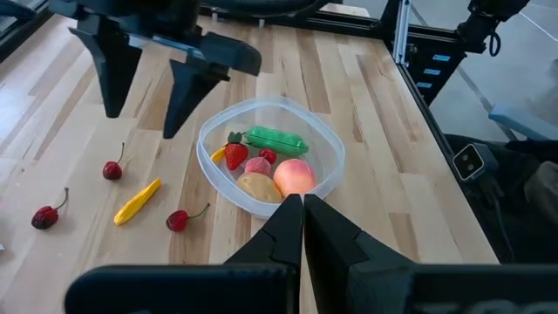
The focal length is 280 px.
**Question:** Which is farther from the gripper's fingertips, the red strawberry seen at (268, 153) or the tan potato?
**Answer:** red strawberry

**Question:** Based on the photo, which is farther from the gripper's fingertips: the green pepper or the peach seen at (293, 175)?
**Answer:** green pepper

